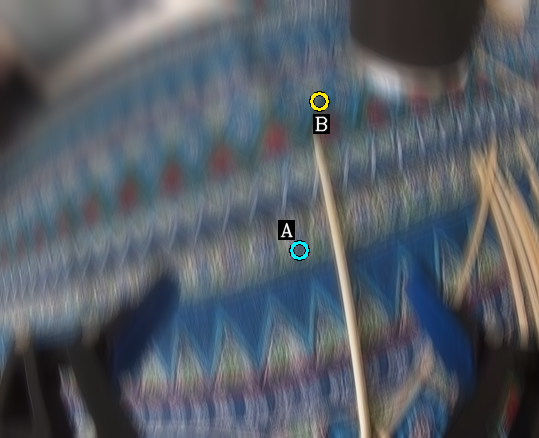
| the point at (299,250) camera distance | 15cm |
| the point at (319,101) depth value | 18cm |
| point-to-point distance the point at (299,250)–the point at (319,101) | 11cm |
